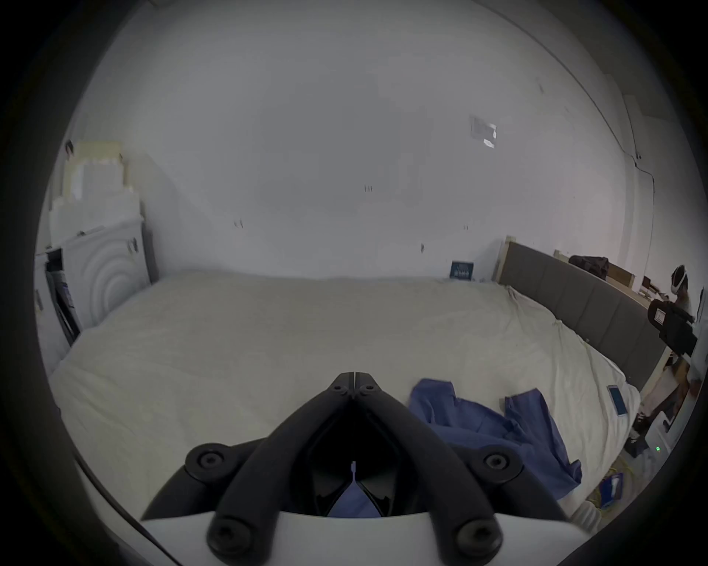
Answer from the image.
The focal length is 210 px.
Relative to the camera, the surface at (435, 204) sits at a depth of 103.3 cm.
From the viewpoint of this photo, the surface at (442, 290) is 98.6 cm away.
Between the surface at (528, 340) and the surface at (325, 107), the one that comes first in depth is the surface at (528, 340).
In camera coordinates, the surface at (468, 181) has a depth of 100.1 cm.
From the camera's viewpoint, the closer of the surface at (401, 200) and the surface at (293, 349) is the surface at (293, 349).
